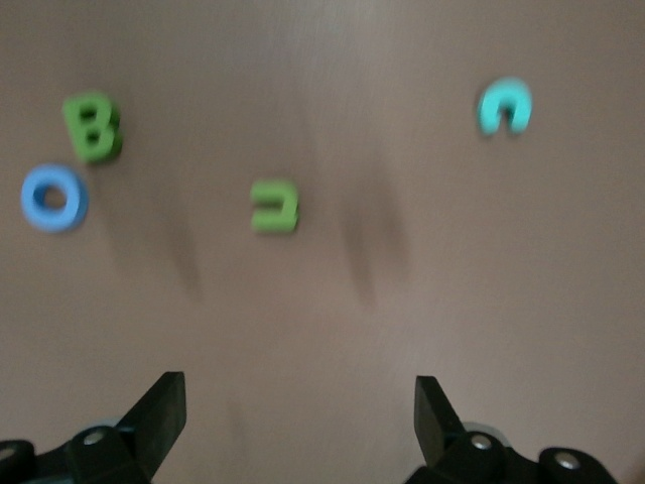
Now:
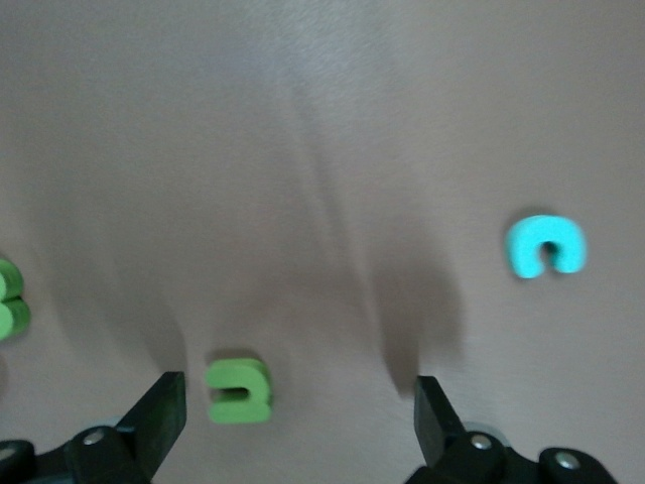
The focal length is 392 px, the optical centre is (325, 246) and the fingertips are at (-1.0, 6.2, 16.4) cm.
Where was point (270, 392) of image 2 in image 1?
[298, 205]
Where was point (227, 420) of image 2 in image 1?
[264, 227]
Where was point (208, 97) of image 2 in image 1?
out of view
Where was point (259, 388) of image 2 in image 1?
[289, 202]
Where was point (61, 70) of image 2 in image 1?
out of view
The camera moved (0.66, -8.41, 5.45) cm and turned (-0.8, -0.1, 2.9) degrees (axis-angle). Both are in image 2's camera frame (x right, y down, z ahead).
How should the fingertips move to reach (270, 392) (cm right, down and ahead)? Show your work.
Match in image 1: (298, 205)
Lens distortion: small
Corrected for the turn = (298, 205) rotated by (0.8, 0.1, -2.9) degrees = (296, 201)
Disparity in y = 201 - 392 = -191 px
Pixels from centre = 201 - 246 = -45 px
Depth = (focal length × move down - pixels from centre × move ahead) / disparity = (392 × (-8.41) - (-45) × 5.45) / (-191) = (-3296.72 - (-245.25)) / (-191) = -3051.47 / (-191) = 16.0 cm
Right of the camera = (x - centre x) × depth / focal length = (270 - 325) × 16.0 / 392 = -2.2 cm
Down from the camera = (y - centre y) × depth / focal length = (392 - 246) × 16.0 / 392 = 6.0 cm
From the fingertips = (right, down, depth) - fingertips = (-2.2, 6.0, 16.0) - (-1.0, 6.2, 16.4) = (-1.2, -0.2, -0.4) cm
Between the fingers? yes
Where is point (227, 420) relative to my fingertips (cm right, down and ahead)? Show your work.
Match in image 1: (264, 227)
Lens distortion: small
Corrected for the turn = (264, 227) rotated by (0.8, 0.1, -2.9) degrees = (264, 225)
Disparity in y = 225 - 420 = -195 px
Pixels from centre = 225 - 246 = -21 px
Depth = (focal length × move down - pixels from centre × move ahead) / disparity = (392 × (-8.41) - (-21) × 5.45) / (-195) = (-3296.72 - (-114.45)) / (-195) = -3182.27 / (-195) = 16.3 cm
Right of the camera ≈ -4.2 cm
Down from the camera ≈ 7.4 cm
From the fingertips = (right, down, depth) - fingertips = (-4.2, 7.4, 16.3) - (-1.0, 6.2, 16.4) = (-3.2, 1.2, -0.1) cm
Between the fingers? maybe
